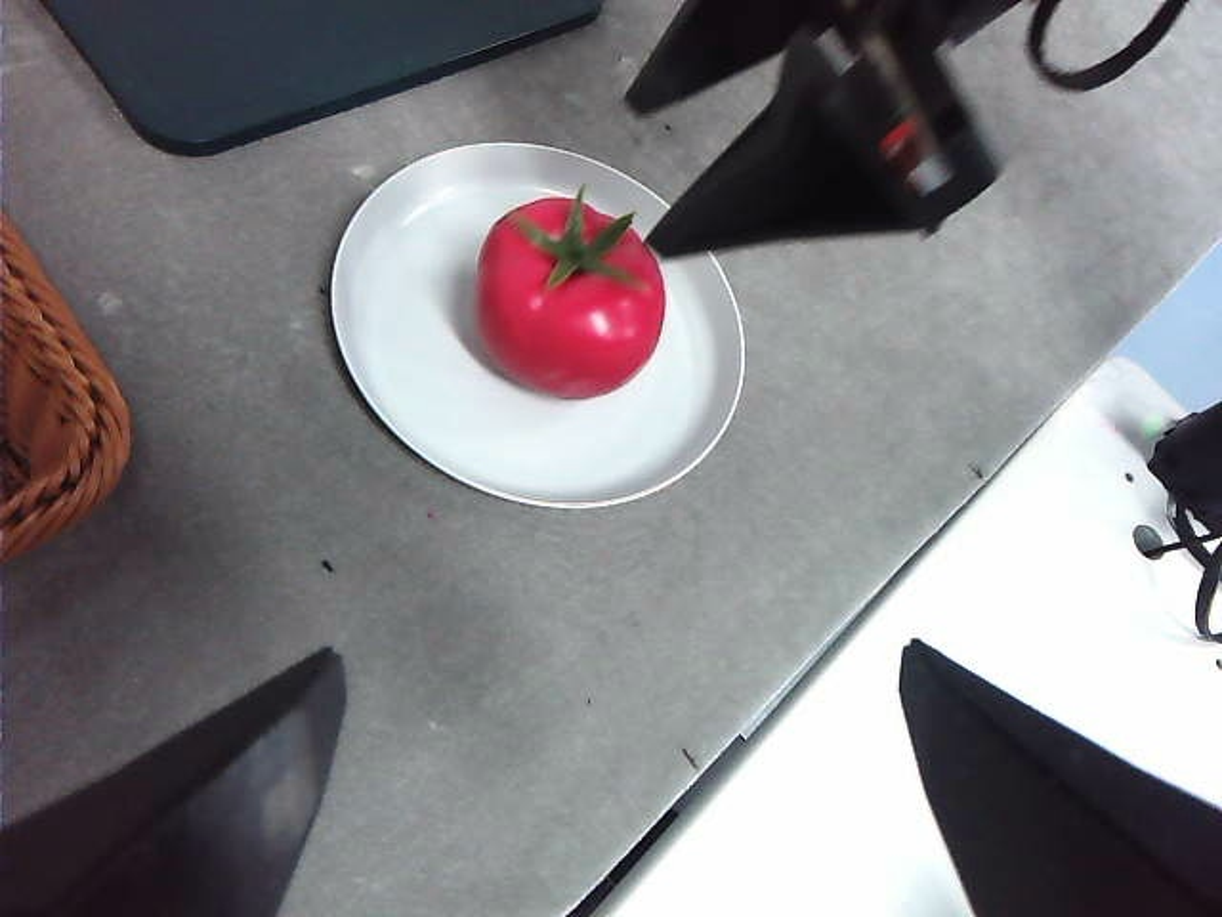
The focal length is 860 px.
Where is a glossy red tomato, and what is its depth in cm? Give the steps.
Position in the image: (569, 300)
Opposite edges: (570, 197), (570, 398)
Size in pixels = 398 - 197 = 201 px
Real size ~ 8.2 cm
Distance from the camera = focal length * real size / size in pixels = 860 * 8.2 / 201 = 35.1 cm
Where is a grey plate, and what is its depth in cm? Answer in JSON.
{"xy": [440, 411], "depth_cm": 36.2}
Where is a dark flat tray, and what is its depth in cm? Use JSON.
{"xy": [287, 58], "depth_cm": 40.4}
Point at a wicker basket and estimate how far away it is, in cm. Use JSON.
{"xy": [48, 411], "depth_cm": 27.1}
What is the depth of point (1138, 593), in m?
0.451
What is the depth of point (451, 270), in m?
0.391
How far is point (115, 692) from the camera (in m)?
0.288
